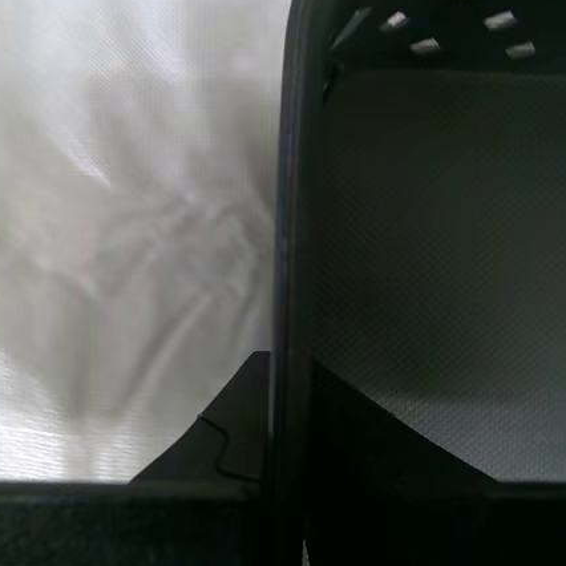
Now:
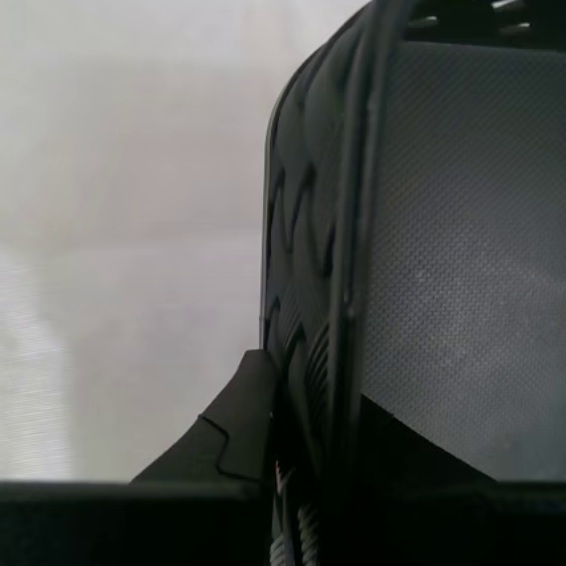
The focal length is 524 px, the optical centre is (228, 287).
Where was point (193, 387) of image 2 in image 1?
out of view
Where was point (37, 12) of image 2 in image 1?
out of view
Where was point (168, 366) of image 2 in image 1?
out of view
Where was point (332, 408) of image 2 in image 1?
on the gripper
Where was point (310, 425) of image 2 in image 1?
on the gripper
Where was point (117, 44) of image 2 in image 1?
out of view
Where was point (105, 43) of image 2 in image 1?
out of view
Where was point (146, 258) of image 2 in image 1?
out of view
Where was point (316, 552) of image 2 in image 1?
on the gripper
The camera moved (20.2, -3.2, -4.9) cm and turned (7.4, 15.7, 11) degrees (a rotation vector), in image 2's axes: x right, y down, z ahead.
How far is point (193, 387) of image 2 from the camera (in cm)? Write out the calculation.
Match in image 1: out of view, so can't triangulate
Estimated depth ≈ 22.0 cm
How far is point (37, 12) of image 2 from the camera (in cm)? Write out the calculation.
Match in image 1: out of view, so can't triangulate
Estimated depth ≈ 20.9 cm
